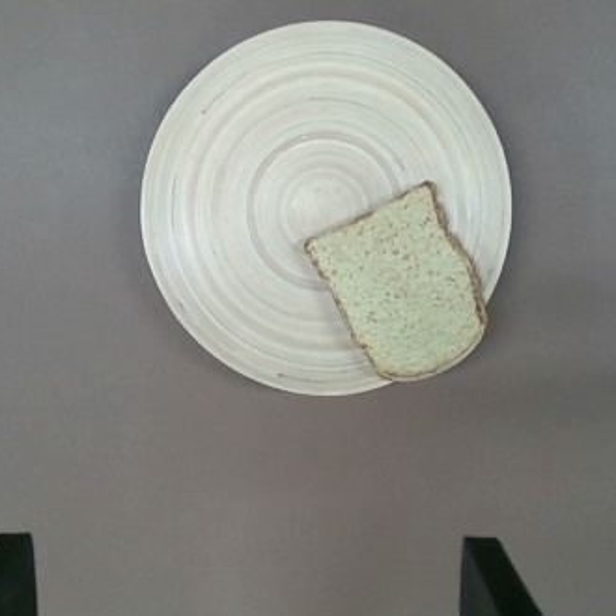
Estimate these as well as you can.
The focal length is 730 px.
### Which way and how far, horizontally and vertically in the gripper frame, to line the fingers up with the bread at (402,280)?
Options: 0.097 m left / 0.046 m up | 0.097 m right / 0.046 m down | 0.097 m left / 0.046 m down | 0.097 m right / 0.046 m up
0.097 m right / 0.046 m up

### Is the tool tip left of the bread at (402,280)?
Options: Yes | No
Yes

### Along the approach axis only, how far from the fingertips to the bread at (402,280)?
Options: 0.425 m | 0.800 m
0.425 m

